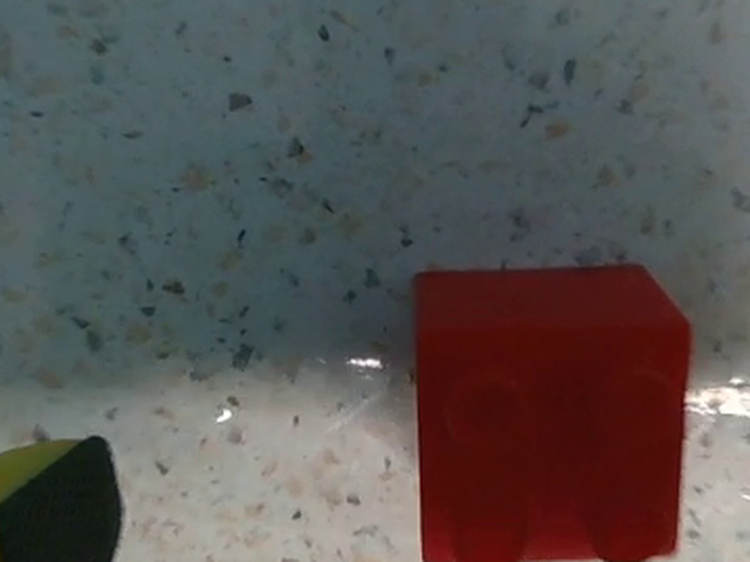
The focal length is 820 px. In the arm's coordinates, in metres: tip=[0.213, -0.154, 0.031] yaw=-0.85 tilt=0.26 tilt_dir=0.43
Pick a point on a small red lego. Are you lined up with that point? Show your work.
Small red lego: at (552, 414)
Where the gripper would land: (447, 485)
Offset right in the image ~ 0.012 m
Offset up in the image ~ 0.009 m
Image right, in the arm's axes = (cos(yaw), sin(yaw)) = (cos(-0.85), sin(-0.85)) = (0.660, -0.751)
Image up, in the arm's axes = (-sin(yaw), cos(yaw)) = (0.751, 0.660)
Move = offset right * image right + offset up * image up = 0.012 * (0.660, -0.751) + 0.009 * (0.751, 0.660) = (0.015, -0.003) m
New position = tip + move = (0.213, -0.154) + (0.015, -0.003) = (0.228, -0.157) m
Distance to move = sqrt(0.015**2 + (-0.003)**2) = 0.015 m
Lined up (within 0.02 m)? 0.015 < 0.02, so yes
